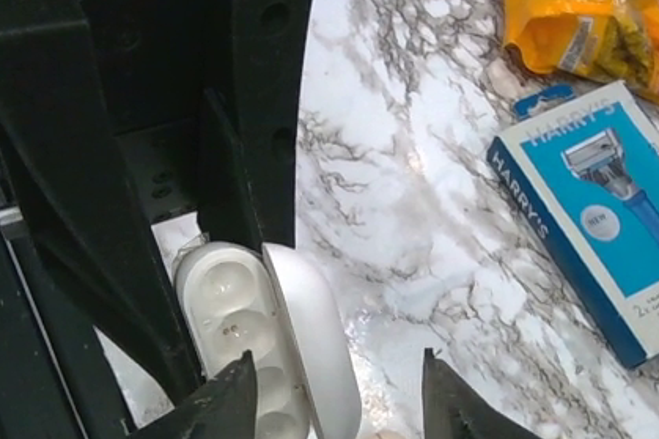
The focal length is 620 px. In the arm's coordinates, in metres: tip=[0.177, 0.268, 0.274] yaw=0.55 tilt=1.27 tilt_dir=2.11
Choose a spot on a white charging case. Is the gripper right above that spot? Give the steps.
White charging case: at (272, 307)
Going straight down, the gripper lands at: (337, 384)
Offset right in the picture ≈ -0.017 m
Offset up in the picture ≈ 0.021 m
Picture right, in the arm's axes = (cos(yaw), sin(yaw)) = (cos(0.55), sin(0.55)) = (0.853, 0.523)
Picture up, in the arm's axes = (-sin(yaw), cos(yaw)) = (-0.523, 0.853)
Move = offset right × picture right + offset up × picture up = -0.017 × (0.853, 0.523) + 0.021 × (-0.523, 0.853) = (-0.025, 0.009) m
New position = tip + move = (0.177, 0.268) + (-0.025, 0.009) = (0.152, 0.277) m
Length of the move = √((-0.025)² + 0.009²) = 0.027 m
Lined up (within 0.02 m)? 0.027 ≥ 0.02, so no
